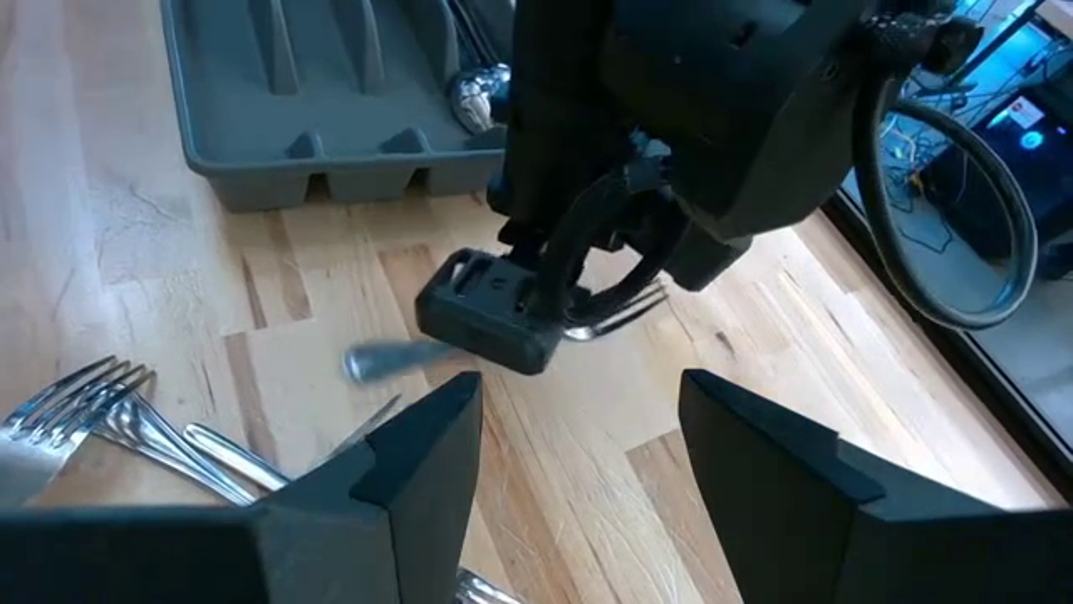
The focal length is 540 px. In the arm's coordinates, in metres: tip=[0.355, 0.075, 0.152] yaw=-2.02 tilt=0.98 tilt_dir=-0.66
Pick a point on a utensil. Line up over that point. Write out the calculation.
Utensil: at (46, 426)
Going straight down, the gripper lands at: (449, 545)
Gap right in the image ≈ -0.169 m
Gap up in the image ≈ 0.034 m
Image right, in the arm's axes = (cos(yaw), sin(yaw)) = (cos(-2.02), sin(-2.02)) = (-0.434, -0.901)
Image up, in the arm's axes = (-sin(yaw), cos(yaw)) = (0.901, -0.434)
Move = gap right × image right + gap up × image up = -0.169 × (-0.434, -0.901) + 0.034 × (0.901, -0.434) = (0.104, 0.138) m
Target = tip + move = (0.355, 0.075) + (0.104, 0.138) = (0.459, 0.213) m
Length of the move = √(0.104² + 0.138²) = 0.173 m
Lined up to begin with (within 0.02 m)? 0.173 ≥ 0.02, so no
